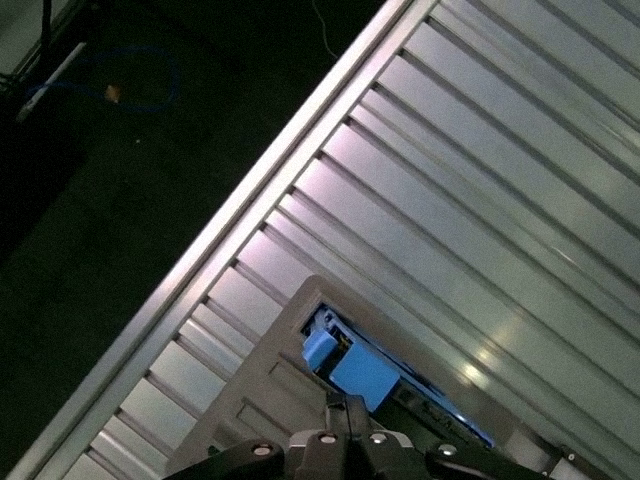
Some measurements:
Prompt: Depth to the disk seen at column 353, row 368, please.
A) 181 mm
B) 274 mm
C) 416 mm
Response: A) 181 mm

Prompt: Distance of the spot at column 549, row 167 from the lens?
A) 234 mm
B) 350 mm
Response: B) 350 mm

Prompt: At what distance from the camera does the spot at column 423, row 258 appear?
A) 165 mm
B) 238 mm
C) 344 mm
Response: C) 344 mm

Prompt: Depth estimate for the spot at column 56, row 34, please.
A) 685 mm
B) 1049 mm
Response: B) 1049 mm

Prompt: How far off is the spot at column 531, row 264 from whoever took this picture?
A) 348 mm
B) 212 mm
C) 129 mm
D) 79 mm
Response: A) 348 mm

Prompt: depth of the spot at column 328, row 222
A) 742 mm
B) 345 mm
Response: B) 345 mm

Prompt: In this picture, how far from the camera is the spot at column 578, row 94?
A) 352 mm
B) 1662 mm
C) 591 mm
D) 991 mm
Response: A) 352 mm

